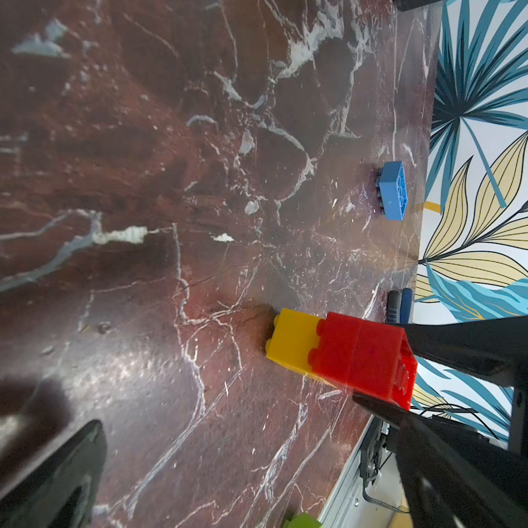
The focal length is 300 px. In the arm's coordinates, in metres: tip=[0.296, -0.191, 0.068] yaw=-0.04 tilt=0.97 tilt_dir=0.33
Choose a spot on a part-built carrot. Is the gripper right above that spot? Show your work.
Part-built carrot: pixel (342, 354)
Spot straight below the gripper: (151, 378)
Offset right in the picture ≈ 0.070 m
Offset up in the picture ≈ 0.000 m
Picture right, in the arm's axes = (cos(yaw), sin(yaw)) = (cos(-0.04), sin(-0.04)) = (0.999, -0.040)
Picture up, in the arm's axes = (-sin(yaw), cos(yaw)) = (0.040, 0.999)
Move = offset right × picture right + offset up × picture up = 0.070 × (0.999, -0.040) + 0.000 × (0.040, 0.999) = (0.070, -0.003) m
Goal = tip + move = (0.296, -0.191) + (0.070, -0.003) = (0.366, -0.194) m
Distance to move = √(0.070² + (-0.003)²) = 0.070 m
Lined up (within 0.02 m)? 0.070 ≥ 0.02, so no
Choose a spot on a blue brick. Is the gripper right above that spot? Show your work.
Blue brick: pixel (393, 190)
Spot straight below the gripper: (151, 378)
Offset right in the picture ≈ 0.314 m
Offset up in the picture ≈ 0.088 m
Picture right, in the arm's axes = (cos(yaw), sin(yaw)) = (cos(-0.04), sin(-0.04)) = (0.999, -0.040)
Picture up, in the arm's axes = (-sin(yaw), cos(yaw)) = (0.040, 0.999)
Move = offset right × picture right + offset up × picture up = 0.314 × (0.999, -0.040) + 0.088 × (0.040, 0.999) = (0.317, 0.075) m
Goal = tip + move = (0.296, -0.191) + (0.317, 0.075) = (0.613, -0.116) m
Distance to move = √(0.317² + 0.075²) = 0.326 m
Lined up (within 0.02 m)? 0.326 ≥ 0.02, so no
